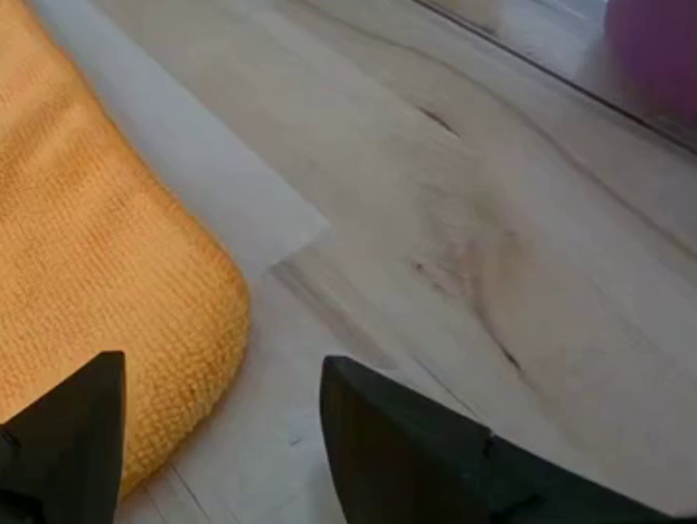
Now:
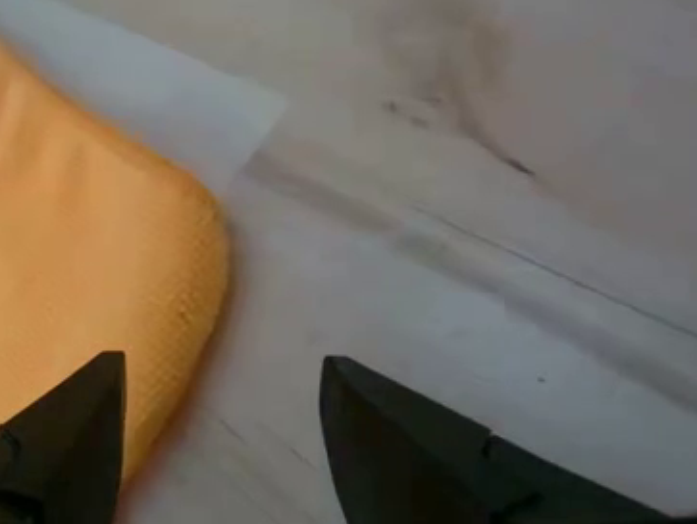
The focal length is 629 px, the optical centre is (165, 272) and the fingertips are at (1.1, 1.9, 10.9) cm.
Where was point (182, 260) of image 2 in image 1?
[198, 329]
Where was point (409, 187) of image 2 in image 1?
[415, 340]
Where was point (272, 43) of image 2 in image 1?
[329, 171]
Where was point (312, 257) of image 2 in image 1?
[315, 370]
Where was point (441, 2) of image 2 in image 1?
[481, 199]
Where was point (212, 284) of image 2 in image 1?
[222, 366]
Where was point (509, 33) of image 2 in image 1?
[530, 246]
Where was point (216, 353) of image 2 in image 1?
[204, 434]
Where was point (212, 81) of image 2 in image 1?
[267, 181]
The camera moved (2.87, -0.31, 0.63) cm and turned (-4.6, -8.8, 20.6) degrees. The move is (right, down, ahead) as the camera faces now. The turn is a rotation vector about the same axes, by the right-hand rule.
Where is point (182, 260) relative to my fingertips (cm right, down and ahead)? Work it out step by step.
Same point in image 1: (198, 329)
Lens distortion: small
Corrected for the turn = (198, 329) rotated by (4.6, 8.8, -20.6) degrees = (304, 247)
Shift in x = 304 - 182 = 122 px
Pixels from centre = 304 - 165 = 139 px
Depth = (focal length · move right - pixels from centre · move ahead) / shift = (629 · 2.87 - 139 · 0.63) / 122 = (1805.23 - 87.57) / 122 = 1717.66 / 122 = 14.1 cm
Right of the camera = (x - centre x) · depth / focal length = (182 - 165) · 14.1 / 629 = 0.4 cm
Down from the camera = (y - centre y) · depth / focal length = (260 - 272) · 14.1 / 629 = -0.3 cm
From the fingertips = (right, down, depth) - fingertips = (0.4, -0.3, 14.1) - (1.1, 1.9, 10.9) = (-0.7, -2.2, 3.2) cm
Would closing now pinch that exact spot? no
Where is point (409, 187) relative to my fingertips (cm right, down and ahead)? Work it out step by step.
Same point in image 1: (415, 340)
Lens distortion: small
Corrected for the turn = (415, 340) rotated by (4.6, 8.8, -20.6) degrees = (533, 176)
Shift in x = 533 - 409 = 124 px
Pixels from centre = 533 - 165 = 368 px
Depth = (focal length · move right - pixels from centre · move ahead) / shift = (629 · 2.87 - 368 · 0.63) / 124 = (1805.23 - 231.84) / 124 = 1573.39 / 124 = 12.7 cm
Right of the camera = (x - centre x) · depth / focal length = (409 - 165) · 12.7 / 629 = 4.9 cm
Down from the camera = (y - centre y) · depth / focal length = (187 - 272) · 12.7 / 629 = -1.7 cm
From the fingertips = (right, down, depth) - fingertips = (4.9, -1.7, 12.7) - (1.1, 1.9, 10.9) = (3.8, -3.6, 1.8) cm
Would closing now pinch that exact spot? no
